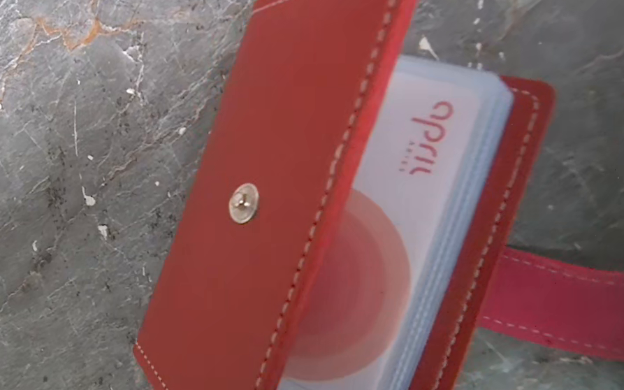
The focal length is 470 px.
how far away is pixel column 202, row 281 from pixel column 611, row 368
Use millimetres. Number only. 105
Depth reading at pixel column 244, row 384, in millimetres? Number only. 94
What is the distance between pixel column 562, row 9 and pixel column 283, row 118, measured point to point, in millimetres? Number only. 91
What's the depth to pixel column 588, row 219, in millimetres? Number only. 147
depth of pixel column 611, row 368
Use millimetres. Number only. 141
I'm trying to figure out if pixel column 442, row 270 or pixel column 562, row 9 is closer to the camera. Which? pixel column 442, row 270
